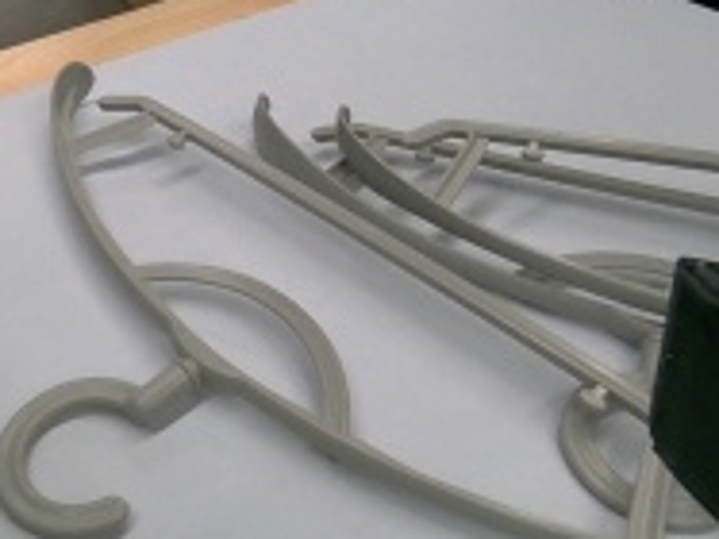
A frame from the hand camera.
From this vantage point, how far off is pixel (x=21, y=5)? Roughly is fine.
approx. 74in
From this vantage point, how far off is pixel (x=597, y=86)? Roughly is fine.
approx. 21in
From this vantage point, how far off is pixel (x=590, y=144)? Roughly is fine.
approx. 18in
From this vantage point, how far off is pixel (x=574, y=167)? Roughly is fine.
approx. 18in
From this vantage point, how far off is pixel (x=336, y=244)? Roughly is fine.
approx. 15in
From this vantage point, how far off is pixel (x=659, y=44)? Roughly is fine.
approx. 23in
